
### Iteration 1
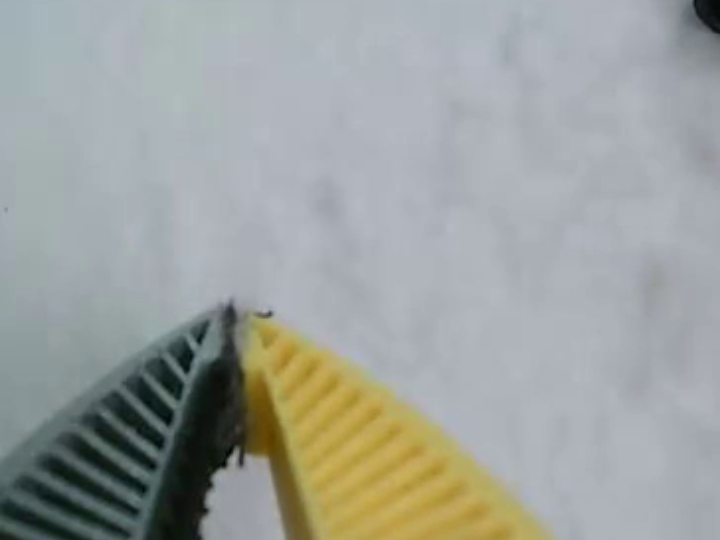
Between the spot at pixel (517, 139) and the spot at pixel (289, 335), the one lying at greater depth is the spot at pixel (517, 139).

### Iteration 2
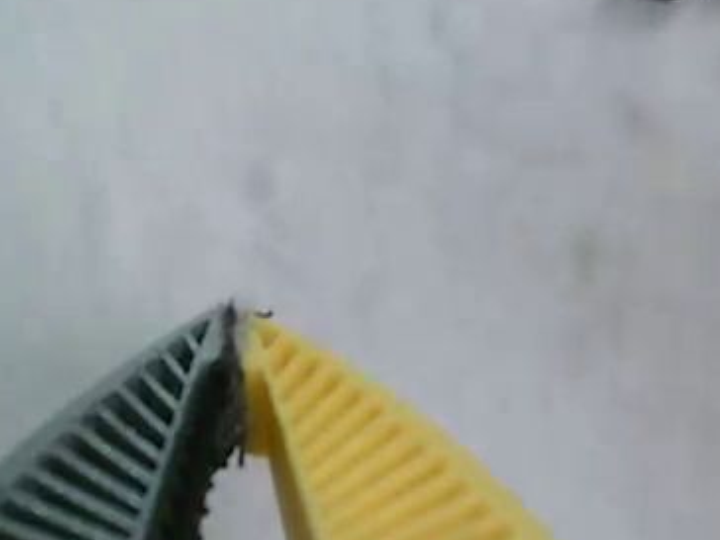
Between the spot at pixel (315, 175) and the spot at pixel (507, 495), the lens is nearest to the spot at pixel (507, 495).
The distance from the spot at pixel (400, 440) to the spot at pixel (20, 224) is 5 inches.
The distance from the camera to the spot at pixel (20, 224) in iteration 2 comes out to 7 inches.

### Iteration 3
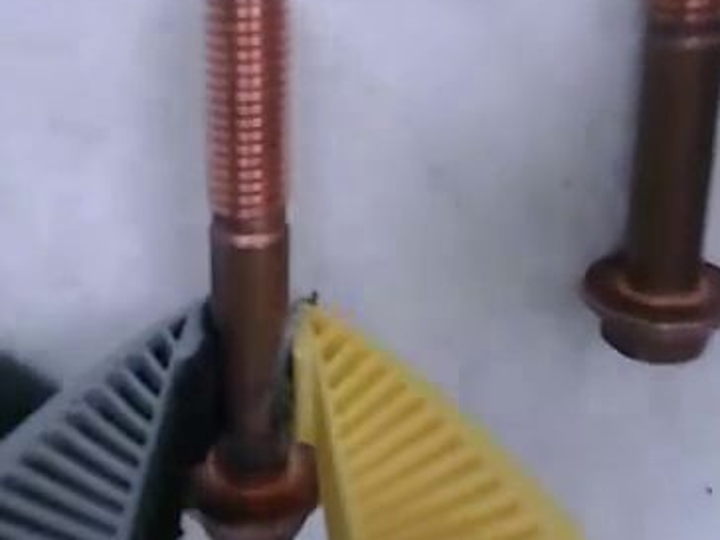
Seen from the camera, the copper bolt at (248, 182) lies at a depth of 4 inches.
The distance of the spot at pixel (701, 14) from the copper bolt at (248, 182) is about 2 inches.

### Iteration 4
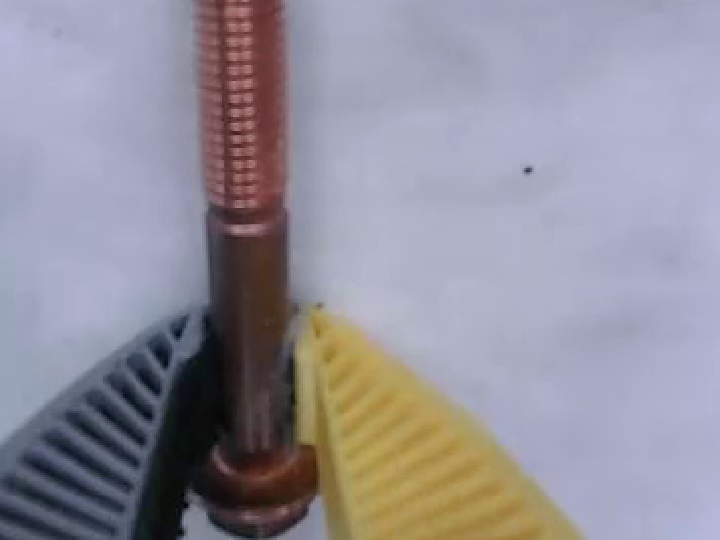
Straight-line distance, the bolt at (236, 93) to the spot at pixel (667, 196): 2 inches.

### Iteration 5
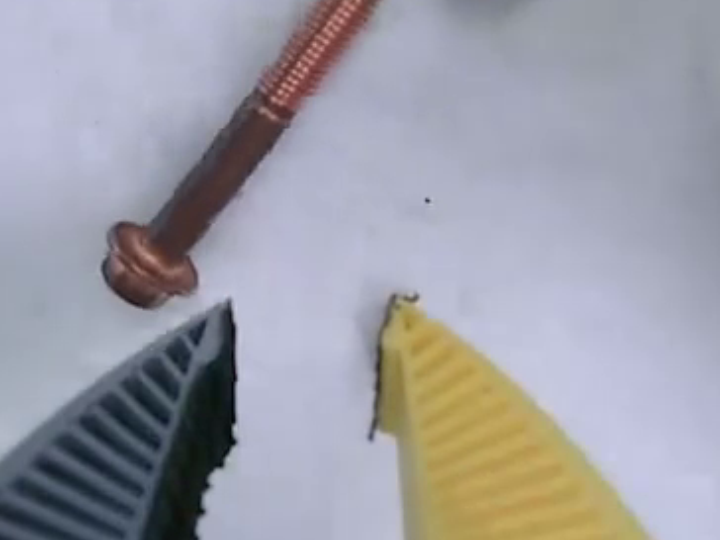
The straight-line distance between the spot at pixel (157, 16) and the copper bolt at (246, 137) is 1 inch.
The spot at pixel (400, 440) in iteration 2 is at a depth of 4 inches.
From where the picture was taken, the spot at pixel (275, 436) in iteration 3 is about 5 inches away.
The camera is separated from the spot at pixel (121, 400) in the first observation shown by 4 inches.
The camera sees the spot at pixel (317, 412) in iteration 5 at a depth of 7 inches.
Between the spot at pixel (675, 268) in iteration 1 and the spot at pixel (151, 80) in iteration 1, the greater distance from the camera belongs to the spot at pixel (151, 80) in iteration 1.
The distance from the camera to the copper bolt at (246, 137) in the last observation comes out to 6 inches.
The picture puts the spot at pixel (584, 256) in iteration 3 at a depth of 5 inches.
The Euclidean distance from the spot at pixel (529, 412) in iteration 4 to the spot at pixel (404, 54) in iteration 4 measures 2 inches.
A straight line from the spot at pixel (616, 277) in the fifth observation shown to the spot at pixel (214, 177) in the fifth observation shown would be 3 inches long.
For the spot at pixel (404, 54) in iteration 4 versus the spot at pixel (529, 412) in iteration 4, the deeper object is the spot at pixel (529, 412) in iteration 4.
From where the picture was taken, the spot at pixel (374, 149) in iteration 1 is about 8 inches away.
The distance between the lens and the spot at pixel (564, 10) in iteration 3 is 4 inches.
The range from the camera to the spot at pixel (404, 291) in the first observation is 7 inches.
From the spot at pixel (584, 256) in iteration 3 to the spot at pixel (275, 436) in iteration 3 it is 2 inches.
